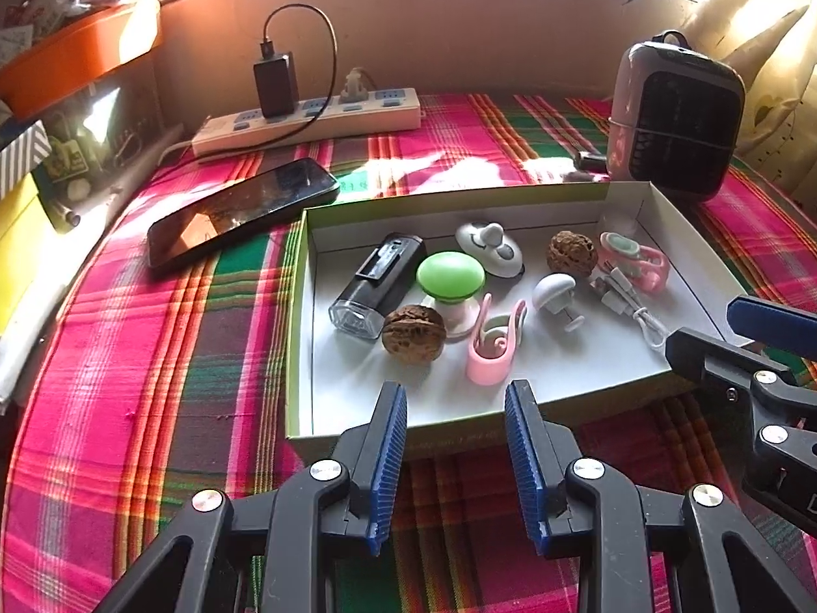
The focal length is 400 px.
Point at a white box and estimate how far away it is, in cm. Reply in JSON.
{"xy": [315, 342], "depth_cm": 19.9}
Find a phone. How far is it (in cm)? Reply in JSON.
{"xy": [242, 212], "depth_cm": 26.7}
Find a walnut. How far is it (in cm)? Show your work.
Position in the image: (413, 334)
Opposite edges: (386, 321), (443, 346)
Apparent span = √((443 − 386)² + (346 − 321)²) = 62 px
True span ≈ 2.9 cm
Depth = focal length × true span ÷ apparent span = 400 × 2.9 ÷ 62 = 18.7 cm
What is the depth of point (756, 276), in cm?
25.1
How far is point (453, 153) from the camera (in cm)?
35.0
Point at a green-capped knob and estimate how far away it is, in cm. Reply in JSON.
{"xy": [450, 275], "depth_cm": 19.3}
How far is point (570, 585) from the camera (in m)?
0.121
